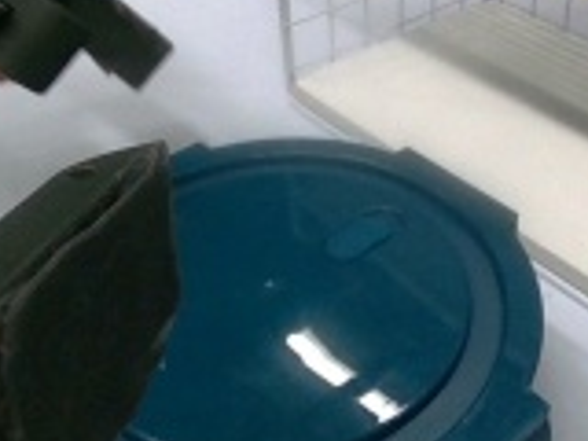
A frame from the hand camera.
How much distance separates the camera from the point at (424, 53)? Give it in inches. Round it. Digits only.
17
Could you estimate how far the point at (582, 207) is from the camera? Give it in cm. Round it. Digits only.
33
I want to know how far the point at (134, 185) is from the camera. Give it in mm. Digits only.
85
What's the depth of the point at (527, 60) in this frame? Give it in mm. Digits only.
419
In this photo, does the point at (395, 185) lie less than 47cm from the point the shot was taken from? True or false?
true
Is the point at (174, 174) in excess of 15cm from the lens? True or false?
true
